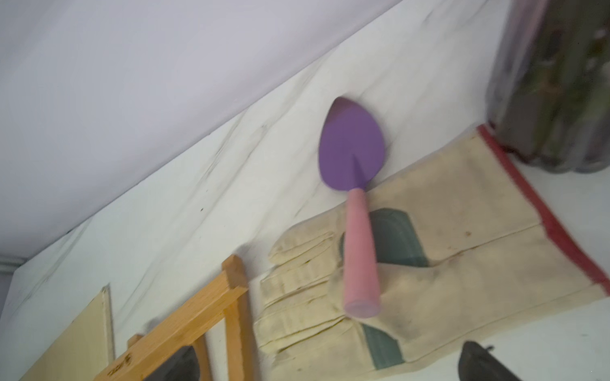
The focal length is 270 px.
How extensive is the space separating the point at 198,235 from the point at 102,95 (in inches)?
8.58

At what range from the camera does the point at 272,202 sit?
323 mm

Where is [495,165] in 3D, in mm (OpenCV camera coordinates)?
(147, -18, 201)

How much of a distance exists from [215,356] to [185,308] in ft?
0.189

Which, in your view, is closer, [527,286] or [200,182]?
[527,286]

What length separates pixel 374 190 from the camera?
24.6 centimetres

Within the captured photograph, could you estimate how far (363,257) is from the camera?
19.5 cm

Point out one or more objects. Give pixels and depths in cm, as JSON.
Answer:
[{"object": "work glove", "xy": [445, 281], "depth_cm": 18.4}, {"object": "easel", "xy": [176, 331], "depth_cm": 28.3}]

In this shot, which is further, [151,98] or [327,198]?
[151,98]

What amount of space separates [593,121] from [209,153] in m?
0.418

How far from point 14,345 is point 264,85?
65.5 centimetres

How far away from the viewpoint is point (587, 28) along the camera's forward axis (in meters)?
0.107

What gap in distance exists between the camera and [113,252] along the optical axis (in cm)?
47.1

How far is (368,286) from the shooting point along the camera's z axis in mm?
181

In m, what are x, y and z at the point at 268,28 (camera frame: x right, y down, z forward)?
(-0.044, -0.187, 0.354)

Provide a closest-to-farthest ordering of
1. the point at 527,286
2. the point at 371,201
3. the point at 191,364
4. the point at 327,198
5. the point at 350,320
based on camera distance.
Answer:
the point at 191,364 < the point at 527,286 < the point at 350,320 < the point at 371,201 < the point at 327,198

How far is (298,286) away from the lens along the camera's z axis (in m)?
0.248

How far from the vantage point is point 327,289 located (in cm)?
22.7
